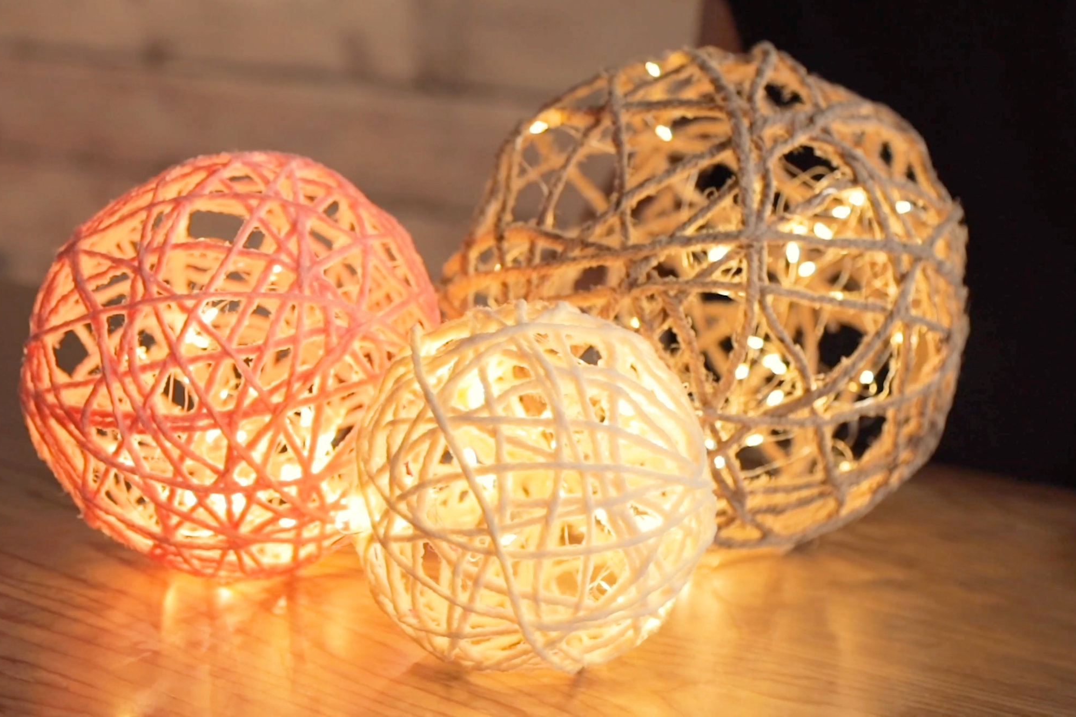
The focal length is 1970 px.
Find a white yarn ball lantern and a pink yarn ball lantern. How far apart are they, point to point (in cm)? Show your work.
White yarn ball lantern: pixel (533, 491), depth ≈ 83.7 cm
Pink yarn ball lantern: pixel (219, 360), depth ≈ 83.5 cm
Offset in the image plane ≈ 14.4 cm
Depth offset = 83.7 − 83.5 = 0.2 cm
Straight-line distance = √(offset in the image plane² + depth offset²) = √(14.4² + 0.2²) = 14.4 cm
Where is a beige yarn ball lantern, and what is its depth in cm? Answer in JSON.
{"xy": [744, 268], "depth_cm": 84.6}
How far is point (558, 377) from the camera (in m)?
0.78
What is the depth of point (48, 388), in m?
0.86
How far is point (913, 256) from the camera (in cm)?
87.2
